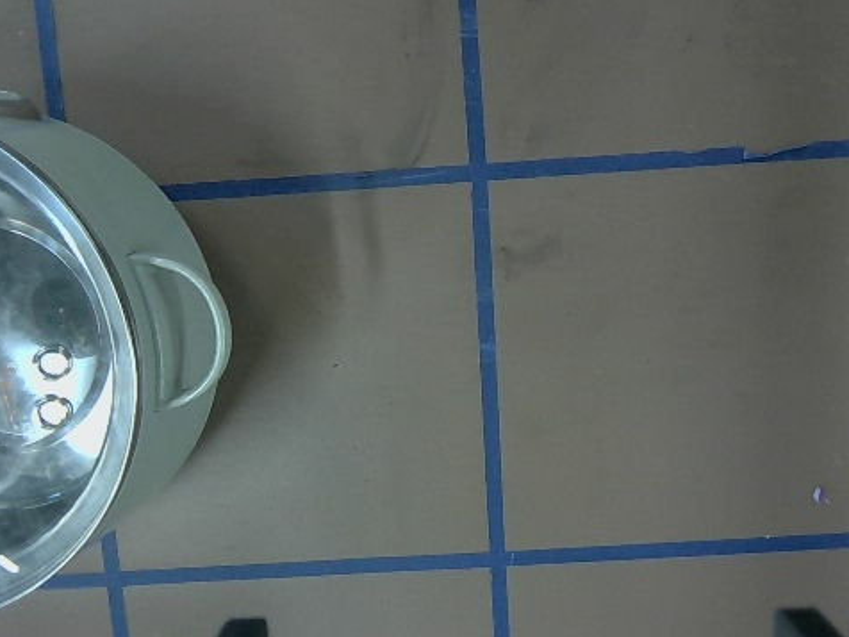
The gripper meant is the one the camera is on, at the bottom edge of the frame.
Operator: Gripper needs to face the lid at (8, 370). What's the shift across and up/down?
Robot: About 0.248 metres to the left and 0.009 metres up.
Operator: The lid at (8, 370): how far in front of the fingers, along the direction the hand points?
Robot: 0.277 metres.
